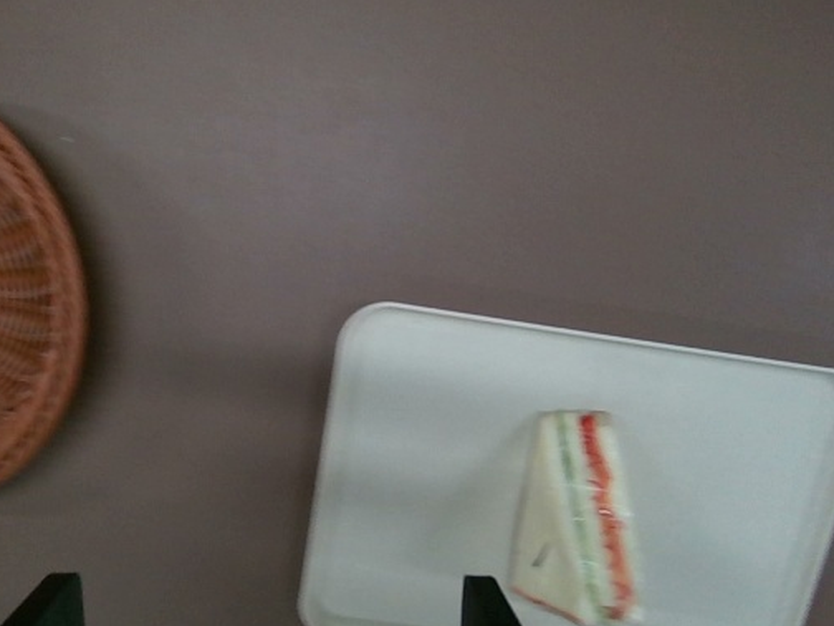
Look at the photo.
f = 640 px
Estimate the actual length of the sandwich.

That's around 14.3 cm.

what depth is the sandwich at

The sandwich sits about 41.3 cm away.

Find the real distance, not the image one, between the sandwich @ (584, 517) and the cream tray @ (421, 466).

Roughly 11.6 cm in a straight line.

